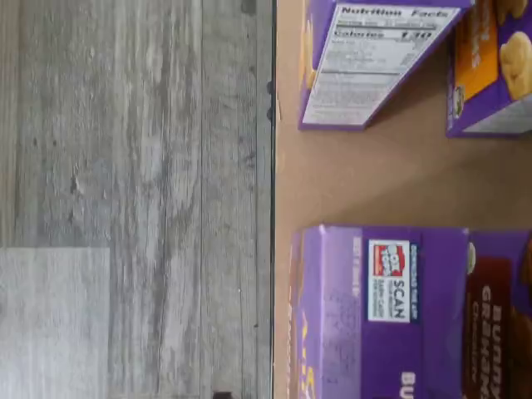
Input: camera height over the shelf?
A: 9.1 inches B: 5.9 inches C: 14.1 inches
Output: C: 14.1 inches
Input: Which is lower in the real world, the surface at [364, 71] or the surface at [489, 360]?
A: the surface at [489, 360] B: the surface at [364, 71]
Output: A: the surface at [489, 360]
